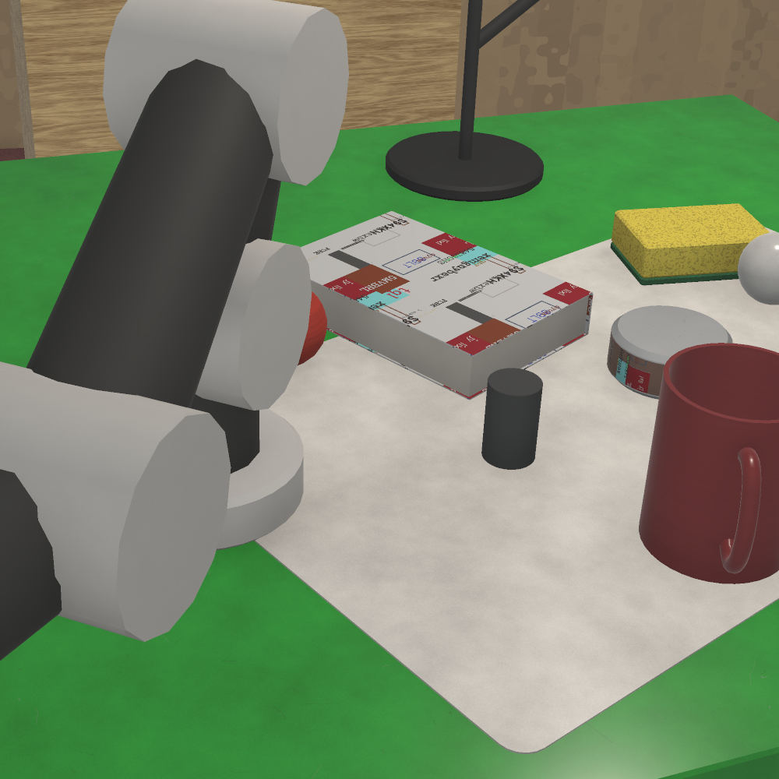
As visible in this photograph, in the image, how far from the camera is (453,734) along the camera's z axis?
685mm

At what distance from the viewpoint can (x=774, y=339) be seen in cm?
105.1

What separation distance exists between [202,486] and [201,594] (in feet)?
0.682

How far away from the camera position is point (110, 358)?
581 mm

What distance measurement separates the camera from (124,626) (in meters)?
0.537

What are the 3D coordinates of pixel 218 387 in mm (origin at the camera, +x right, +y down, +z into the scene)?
(-92, -1, 750)

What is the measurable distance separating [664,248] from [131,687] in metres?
0.594

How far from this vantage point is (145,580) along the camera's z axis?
54.5cm

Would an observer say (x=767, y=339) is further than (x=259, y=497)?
Yes

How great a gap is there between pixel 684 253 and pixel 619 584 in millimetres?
405

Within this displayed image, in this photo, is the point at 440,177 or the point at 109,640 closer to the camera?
the point at 109,640

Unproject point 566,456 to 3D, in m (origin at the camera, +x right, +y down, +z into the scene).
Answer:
(0.115, 0.044, 0.901)

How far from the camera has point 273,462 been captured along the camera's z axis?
2.691ft

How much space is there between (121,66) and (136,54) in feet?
0.037

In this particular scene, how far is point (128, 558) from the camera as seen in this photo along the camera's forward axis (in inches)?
20.75

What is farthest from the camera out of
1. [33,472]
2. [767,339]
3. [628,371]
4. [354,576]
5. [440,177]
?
[440,177]

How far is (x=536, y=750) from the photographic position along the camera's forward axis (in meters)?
0.676
